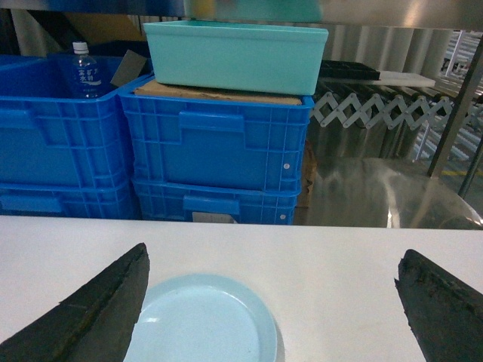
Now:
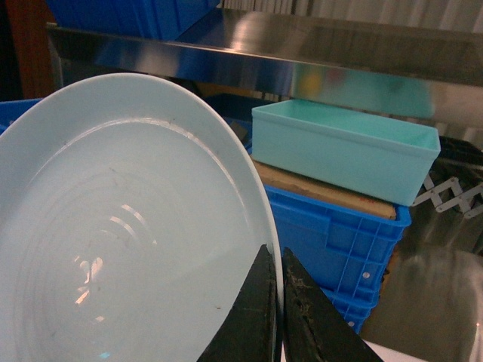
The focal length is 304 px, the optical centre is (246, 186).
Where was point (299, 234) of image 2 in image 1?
[218, 140]
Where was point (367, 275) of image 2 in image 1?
[288, 166]
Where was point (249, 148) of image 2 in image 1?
[151, 76]
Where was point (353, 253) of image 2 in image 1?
[271, 148]
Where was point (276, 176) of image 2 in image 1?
[184, 90]
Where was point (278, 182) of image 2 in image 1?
[186, 94]
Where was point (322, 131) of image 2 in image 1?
[220, 33]
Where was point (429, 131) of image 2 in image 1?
[321, 31]
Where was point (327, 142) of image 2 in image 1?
[227, 44]
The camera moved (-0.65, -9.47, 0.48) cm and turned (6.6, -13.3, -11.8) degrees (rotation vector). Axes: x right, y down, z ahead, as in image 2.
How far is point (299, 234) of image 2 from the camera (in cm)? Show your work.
In image 1: (218, 140)
Lens distortion: small
Without the rotation = (218, 140) rotated by (-6.6, 13.3, 11.8) degrees = (295, 178)
Parallax in y = 178 − 234 = -56 px
Pixels from centre = 178 − 186 = -8 px
Depth = (focal length × move down − pixels from centre × move ahead) ÷ parallax = (304 × (-9.47) − (-8) × 0.48) ÷ (-56) = (-2878.88 − (-3.84)) ÷ (-56) = -2875.04 ÷ (-56) = 51.3 cm
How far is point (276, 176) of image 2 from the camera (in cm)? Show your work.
In image 1: (184, 90)
Lens distortion: small
Without the rotation = (184, 90) rotated by (-6.6, 13.3, 11.8) degrees = (272, 125)
Parallax in y = 125 − 176 = -51 px
Pixels from centre = 125 − 186 = -61 px
Depth = (focal length × move down − pixels from centre × move ahead) ÷ parallax = (304 × (-9.47) − (-61) × 0.48) ÷ (-51) = (-2878.88 − (-29.28)) ÷ (-51) = -2849.6 ÷ (-51) = 55.9 cm
